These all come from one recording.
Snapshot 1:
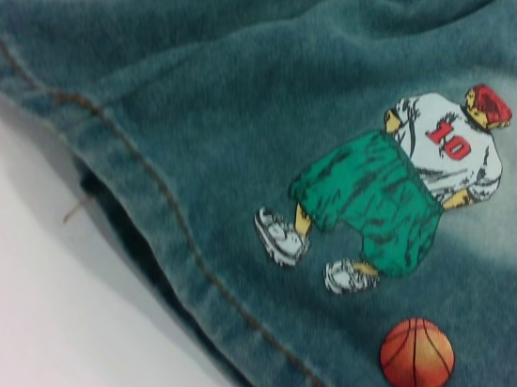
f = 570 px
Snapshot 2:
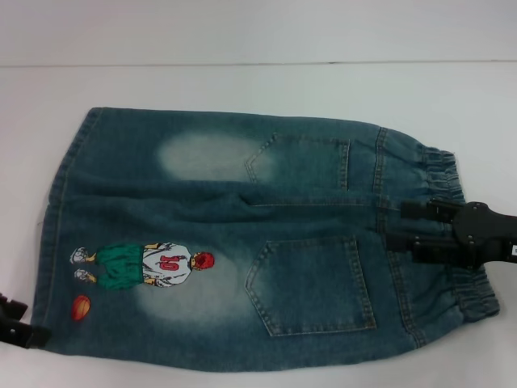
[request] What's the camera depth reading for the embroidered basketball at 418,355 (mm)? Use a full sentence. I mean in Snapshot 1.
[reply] The z-distance from the camera to the embroidered basketball at 418,355 is 211mm.
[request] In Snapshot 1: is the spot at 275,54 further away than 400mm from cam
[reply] No.
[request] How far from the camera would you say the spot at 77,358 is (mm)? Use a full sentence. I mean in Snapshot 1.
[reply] Along the camera's viewing axis, the spot at 77,358 is 176mm out.
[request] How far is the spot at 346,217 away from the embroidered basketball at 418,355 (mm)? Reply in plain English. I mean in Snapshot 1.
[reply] Straight-line distance, the spot at 346,217 to the embroidered basketball at 418,355: 57mm.
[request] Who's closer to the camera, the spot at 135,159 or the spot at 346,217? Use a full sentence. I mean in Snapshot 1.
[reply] Of the spot at 135,159 and the spot at 346,217, the one in front from the camera's view is the spot at 135,159.
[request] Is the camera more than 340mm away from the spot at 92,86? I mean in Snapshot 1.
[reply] No.
